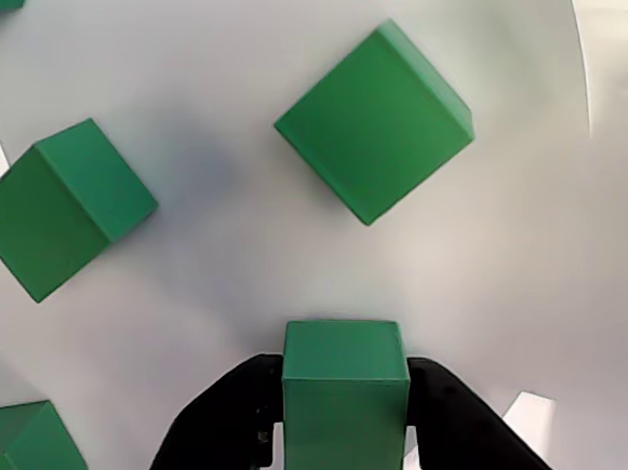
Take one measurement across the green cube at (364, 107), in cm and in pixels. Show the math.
Actual span ≈ 1.9 cm
Opposite edges: (331, 71), (426, 176)
Apparent span = √((426 − 331)² + (176 − 71)²) = 142 px
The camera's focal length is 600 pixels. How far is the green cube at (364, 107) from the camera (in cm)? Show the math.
Depth = focal length × actual span / apparent span = 600 × 1.9 / 142 = 8.0 cm
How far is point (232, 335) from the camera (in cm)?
11.7
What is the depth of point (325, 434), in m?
0.097
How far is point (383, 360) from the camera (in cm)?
9.8
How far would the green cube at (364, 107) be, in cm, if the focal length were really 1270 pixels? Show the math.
Depth = focal length × actual span / apparent span = 1270 × 1.9 / 142 = 17.0 cm
